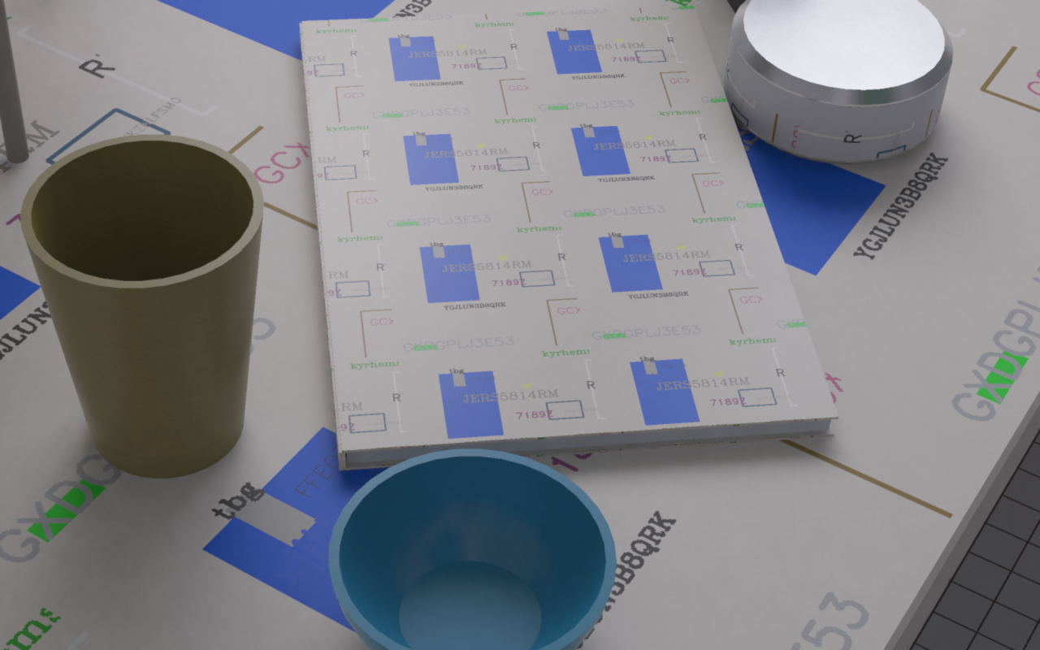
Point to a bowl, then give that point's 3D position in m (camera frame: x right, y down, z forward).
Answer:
(471, 556), at (-0.015, 0.070, 0.583)

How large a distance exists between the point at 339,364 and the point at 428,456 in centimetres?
7.2

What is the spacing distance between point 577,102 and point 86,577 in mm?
277

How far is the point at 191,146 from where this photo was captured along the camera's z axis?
58.6 cm

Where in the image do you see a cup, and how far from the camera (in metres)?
[154, 333], 0.554 metres

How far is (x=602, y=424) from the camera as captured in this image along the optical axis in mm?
620

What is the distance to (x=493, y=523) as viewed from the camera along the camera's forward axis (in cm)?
58.4

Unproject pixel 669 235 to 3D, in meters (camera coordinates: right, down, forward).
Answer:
(0.053, -0.032, 0.689)

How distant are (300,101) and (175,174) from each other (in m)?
0.17

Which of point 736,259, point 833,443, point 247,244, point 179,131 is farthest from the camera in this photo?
point 179,131

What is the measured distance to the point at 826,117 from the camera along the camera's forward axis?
0.72 m

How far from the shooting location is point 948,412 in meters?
0.64

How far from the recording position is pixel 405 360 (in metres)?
0.64

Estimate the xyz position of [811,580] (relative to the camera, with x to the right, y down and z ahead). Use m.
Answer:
(0.088, 0.078, 0.588)

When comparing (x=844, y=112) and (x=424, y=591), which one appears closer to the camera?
(x=424, y=591)

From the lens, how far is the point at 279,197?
70.9cm

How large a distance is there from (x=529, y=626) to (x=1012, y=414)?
188mm

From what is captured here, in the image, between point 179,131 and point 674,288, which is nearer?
point 674,288

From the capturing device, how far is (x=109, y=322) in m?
0.55
